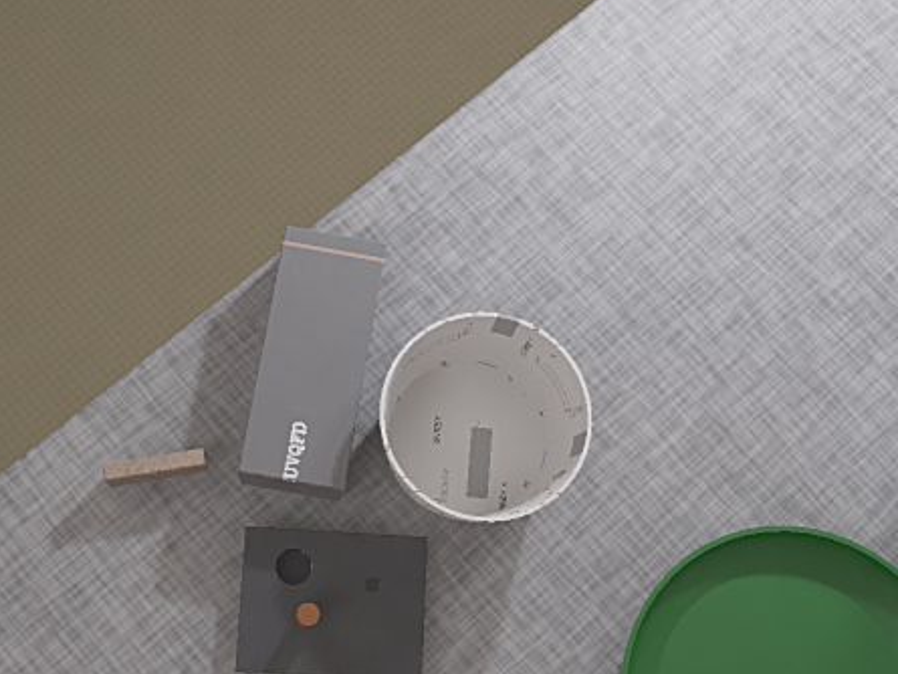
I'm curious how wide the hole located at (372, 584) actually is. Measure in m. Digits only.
0.008
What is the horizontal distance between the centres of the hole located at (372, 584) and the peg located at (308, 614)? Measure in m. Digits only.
0.036
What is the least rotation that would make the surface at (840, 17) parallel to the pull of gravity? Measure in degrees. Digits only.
90
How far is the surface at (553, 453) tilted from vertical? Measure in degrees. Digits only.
8
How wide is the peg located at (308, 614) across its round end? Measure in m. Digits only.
0.010
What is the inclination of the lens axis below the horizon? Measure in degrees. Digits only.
73
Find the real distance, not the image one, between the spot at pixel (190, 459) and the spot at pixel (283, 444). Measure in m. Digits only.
0.050
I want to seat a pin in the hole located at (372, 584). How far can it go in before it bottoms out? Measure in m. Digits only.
0.003
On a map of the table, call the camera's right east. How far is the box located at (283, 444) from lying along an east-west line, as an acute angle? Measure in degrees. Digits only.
81
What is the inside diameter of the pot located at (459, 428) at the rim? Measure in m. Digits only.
0.097
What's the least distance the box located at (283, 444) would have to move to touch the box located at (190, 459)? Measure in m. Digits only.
0.018
